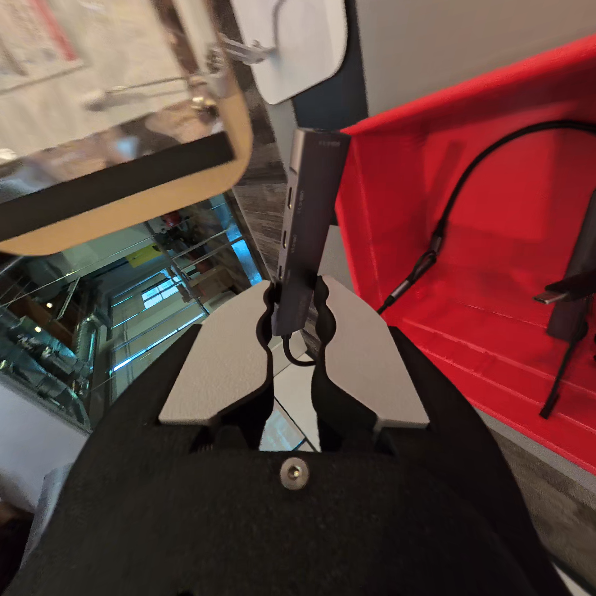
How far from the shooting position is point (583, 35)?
5.21 inches

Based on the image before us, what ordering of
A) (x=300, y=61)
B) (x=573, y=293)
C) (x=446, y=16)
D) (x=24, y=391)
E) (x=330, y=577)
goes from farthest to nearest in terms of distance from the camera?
(x=24, y=391) → (x=300, y=61) → (x=446, y=16) → (x=573, y=293) → (x=330, y=577)

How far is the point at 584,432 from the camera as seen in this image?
0.534ft

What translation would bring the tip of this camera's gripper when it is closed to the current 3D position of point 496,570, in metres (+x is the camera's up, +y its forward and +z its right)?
(-0.051, -0.105, 0.032)

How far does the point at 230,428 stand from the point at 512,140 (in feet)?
0.810

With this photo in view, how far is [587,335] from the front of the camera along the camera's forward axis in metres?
0.192

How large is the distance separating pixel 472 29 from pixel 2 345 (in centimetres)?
407.5

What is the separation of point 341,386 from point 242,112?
0.709ft

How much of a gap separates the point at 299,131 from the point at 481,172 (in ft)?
0.621

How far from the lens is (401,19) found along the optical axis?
0.187 metres

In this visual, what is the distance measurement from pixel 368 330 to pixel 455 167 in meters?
0.201

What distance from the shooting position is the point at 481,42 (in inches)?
6.38

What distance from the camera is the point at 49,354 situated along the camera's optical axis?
3.168 meters

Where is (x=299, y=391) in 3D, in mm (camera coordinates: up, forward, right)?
(-1165, 3122, 21)

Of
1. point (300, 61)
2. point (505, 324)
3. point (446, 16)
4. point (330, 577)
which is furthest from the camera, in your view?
point (300, 61)

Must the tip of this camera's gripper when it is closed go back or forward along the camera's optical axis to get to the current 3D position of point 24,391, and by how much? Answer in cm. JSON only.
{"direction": "forward", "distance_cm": 193.7}

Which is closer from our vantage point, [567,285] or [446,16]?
[567,285]

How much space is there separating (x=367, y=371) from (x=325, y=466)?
32 mm

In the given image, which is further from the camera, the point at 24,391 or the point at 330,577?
the point at 24,391

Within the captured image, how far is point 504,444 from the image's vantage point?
4.633 feet

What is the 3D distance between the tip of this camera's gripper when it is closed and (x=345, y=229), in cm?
9.1

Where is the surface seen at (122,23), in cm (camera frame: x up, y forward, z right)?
(17.0, 15.5, -10.8)

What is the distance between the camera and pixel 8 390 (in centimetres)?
197.5

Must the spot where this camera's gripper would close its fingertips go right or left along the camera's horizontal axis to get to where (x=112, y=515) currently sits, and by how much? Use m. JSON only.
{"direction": "left", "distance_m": 0.031}

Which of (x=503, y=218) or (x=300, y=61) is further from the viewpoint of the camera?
(x=300, y=61)

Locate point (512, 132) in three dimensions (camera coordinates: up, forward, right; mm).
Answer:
(114, 173, 149)

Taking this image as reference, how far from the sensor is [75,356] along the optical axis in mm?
3652
